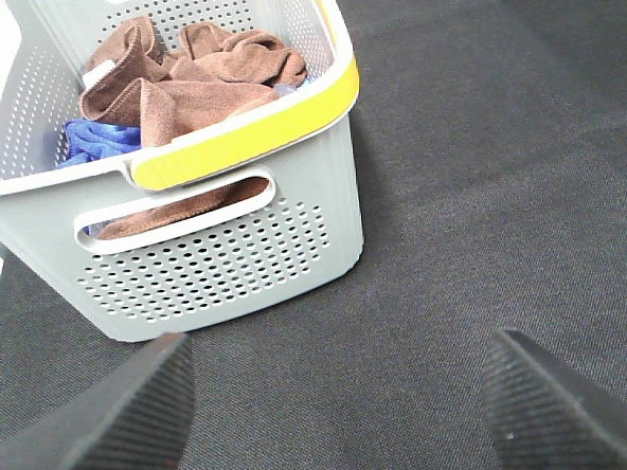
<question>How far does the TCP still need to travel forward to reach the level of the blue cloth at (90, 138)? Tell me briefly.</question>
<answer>Approx. 38.6 centimeters.</answer>
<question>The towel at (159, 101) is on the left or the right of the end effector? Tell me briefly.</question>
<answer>Looks like left.</answer>
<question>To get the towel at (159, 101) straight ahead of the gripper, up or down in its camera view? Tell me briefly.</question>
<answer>Up in the wrist-cam view.</answer>
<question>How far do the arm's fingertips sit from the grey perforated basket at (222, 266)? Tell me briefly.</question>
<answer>It measures 26.6 centimeters.</answer>
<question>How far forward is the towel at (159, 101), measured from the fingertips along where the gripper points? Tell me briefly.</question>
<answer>Close to 30.6 centimeters.</answer>
